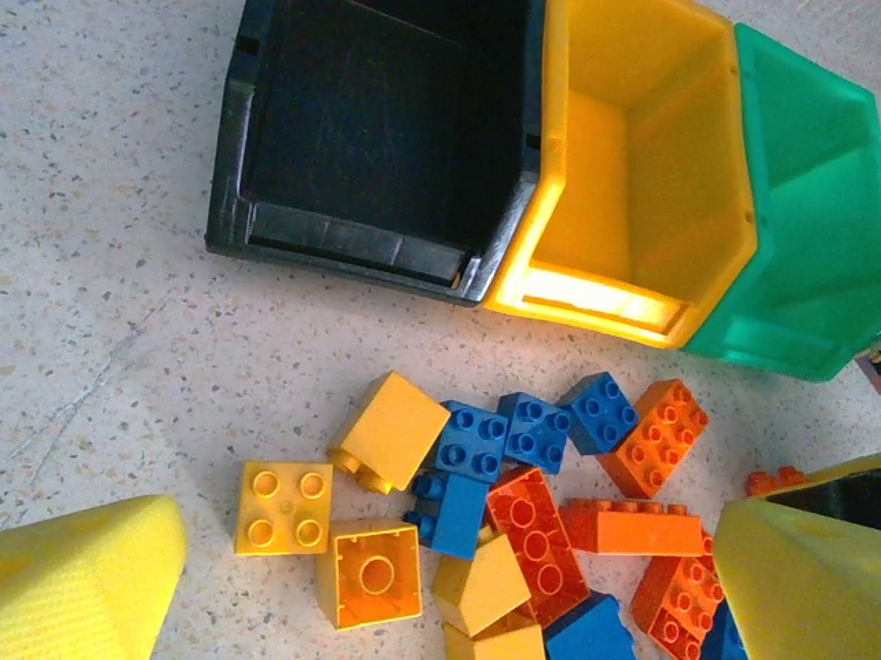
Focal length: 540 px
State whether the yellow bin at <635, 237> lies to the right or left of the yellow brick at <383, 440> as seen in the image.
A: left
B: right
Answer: B
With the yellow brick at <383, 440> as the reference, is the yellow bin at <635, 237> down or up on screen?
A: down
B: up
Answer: B
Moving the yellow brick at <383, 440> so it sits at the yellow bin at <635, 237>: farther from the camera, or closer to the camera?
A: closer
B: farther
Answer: B
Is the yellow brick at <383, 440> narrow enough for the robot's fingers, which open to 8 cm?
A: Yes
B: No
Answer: A
